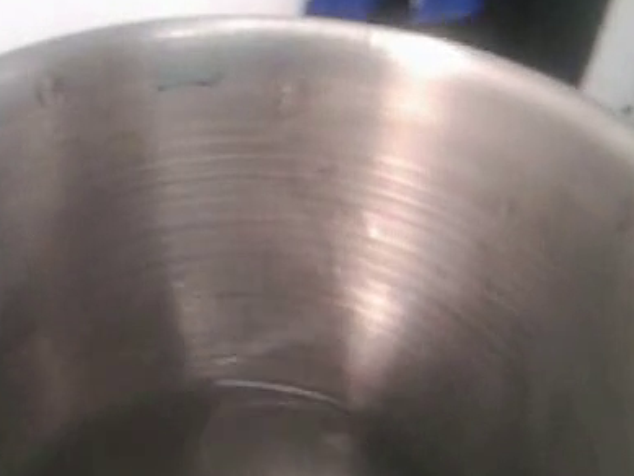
Given the spot at pixel (608,4) and the spot at pixel (75,22), the farther one from the lens is the spot at pixel (608,4).
Of the spot at pixel (523,25) and the spot at pixel (7,23), the lower depth value goes to the spot at pixel (7,23).
The actual distance between the spot at pixel (608,4) and the spot at pixel (75,22) is close to two hundred seven centimetres.
Taking depth into account, the spot at pixel (7,23) and the spot at pixel (523,25) are one hundred eighty-six centimetres apart.
